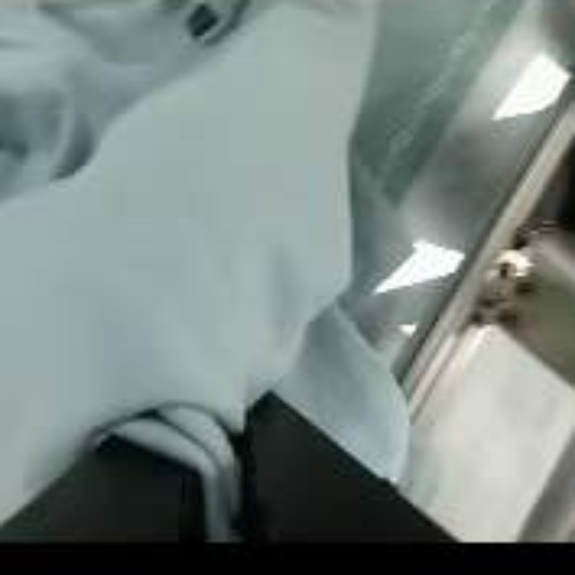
Looking at this photo, what's the depth of point (x=456, y=505) (cm)?
42.8 cm
From the camera, how far is point (x=485, y=183) (cm)?
44.2 cm
Using depth, how far is point (x=514, y=121) from point (x=553, y=30) (cm)?
5.9 cm
dist point (x=459, y=345) to point (x=401, y=326) (cm)?
3.3 cm
How far back from the lens is point (x=508, y=193) (cm)?
44.8 cm
Need depth of point (x=553, y=30) from the camera. [cm]
45.6 cm
How far is point (x=485, y=183) from point (x=456, y=505) (cm)?
17.7 cm
